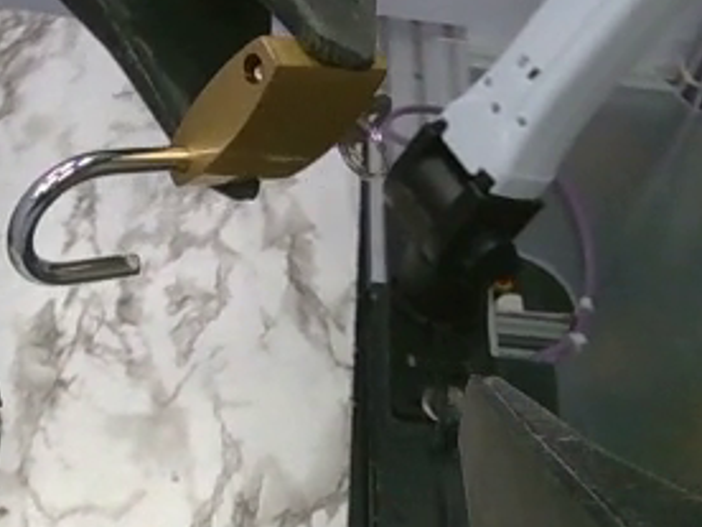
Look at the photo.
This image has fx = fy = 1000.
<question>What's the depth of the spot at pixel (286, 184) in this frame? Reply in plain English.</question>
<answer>The image puts the spot at pixel (286, 184) at a depth of 76.8 centimeters.</answer>
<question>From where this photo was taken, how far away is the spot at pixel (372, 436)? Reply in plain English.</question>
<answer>The z-distance from the camera to the spot at pixel (372, 436) is 64.1 centimeters.</answer>
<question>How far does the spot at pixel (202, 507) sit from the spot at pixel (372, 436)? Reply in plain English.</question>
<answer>Straight-line distance, the spot at pixel (372, 436) to the spot at pixel (202, 507): 12.0 centimeters.</answer>
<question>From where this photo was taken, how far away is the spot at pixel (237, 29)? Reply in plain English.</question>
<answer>From the viewpoint of this photo, the spot at pixel (237, 29) is 21.4 centimeters away.</answer>
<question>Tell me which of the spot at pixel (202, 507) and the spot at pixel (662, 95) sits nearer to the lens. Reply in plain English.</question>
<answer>Between the spot at pixel (202, 507) and the spot at pixel (662, 95), the one more in the foreground is the spot at pixel (202, 507).</answer>
